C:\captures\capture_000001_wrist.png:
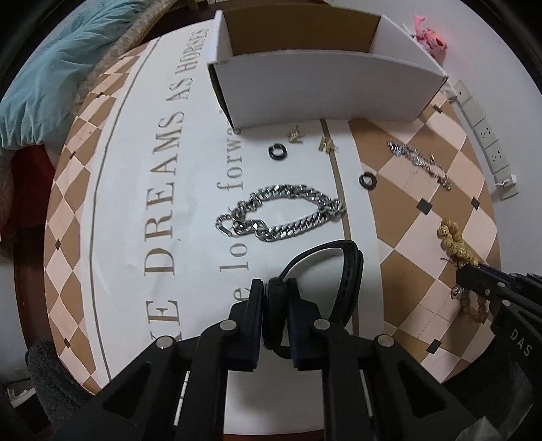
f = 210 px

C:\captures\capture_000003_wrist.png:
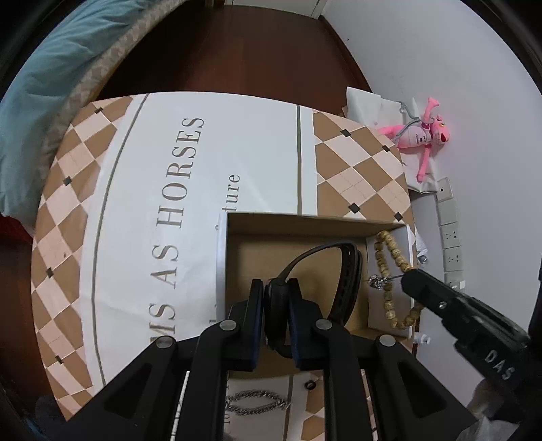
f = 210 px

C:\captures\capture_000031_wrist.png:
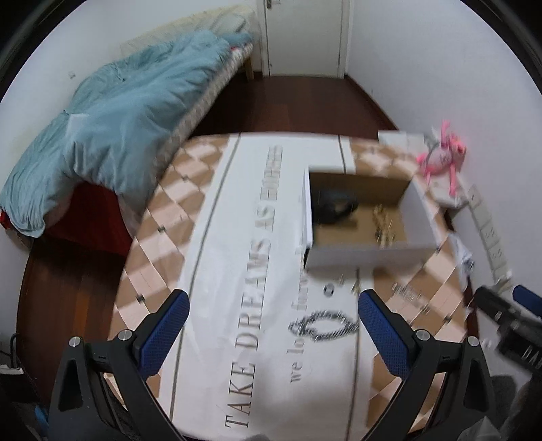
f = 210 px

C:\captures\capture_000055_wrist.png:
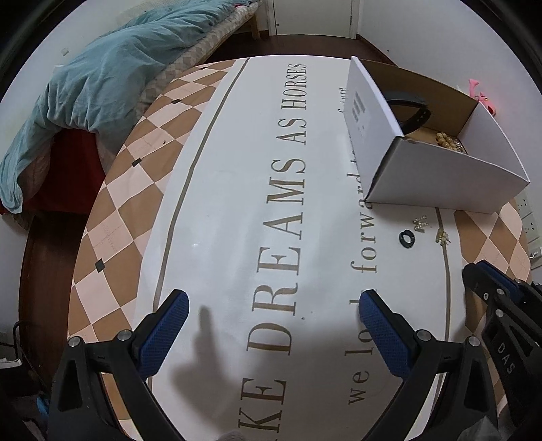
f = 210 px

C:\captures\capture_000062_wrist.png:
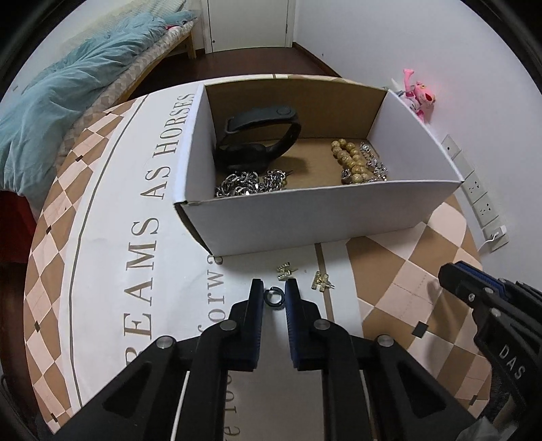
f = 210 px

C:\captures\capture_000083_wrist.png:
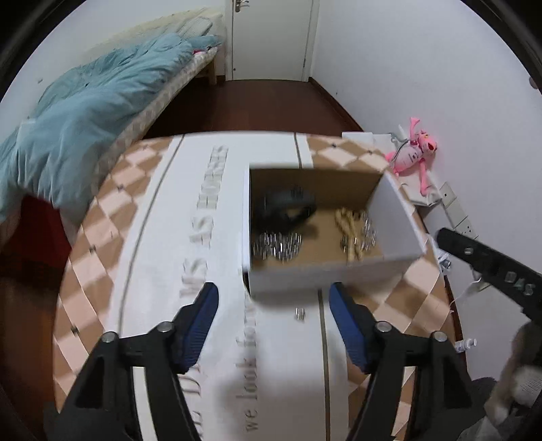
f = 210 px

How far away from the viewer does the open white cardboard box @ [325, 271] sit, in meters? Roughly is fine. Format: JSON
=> {"value_m": 0.17}
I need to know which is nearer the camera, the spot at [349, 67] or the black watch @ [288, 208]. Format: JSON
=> {"value": "black watch @ [288, 208]"}
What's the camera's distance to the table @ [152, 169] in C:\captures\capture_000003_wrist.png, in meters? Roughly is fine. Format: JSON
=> {"value_m": 0.20}
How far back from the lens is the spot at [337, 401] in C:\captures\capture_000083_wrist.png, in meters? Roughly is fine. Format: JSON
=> {"value_m": 0.15}
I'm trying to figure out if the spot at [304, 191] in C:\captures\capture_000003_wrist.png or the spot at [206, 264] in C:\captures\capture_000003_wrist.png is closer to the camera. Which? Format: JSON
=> {"value": "spot at [206, 264] in C:\\captures\\capture_000003_wrist.png"}
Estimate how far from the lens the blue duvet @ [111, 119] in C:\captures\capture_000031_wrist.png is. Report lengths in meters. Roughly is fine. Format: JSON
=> {"value_m": 0.30}
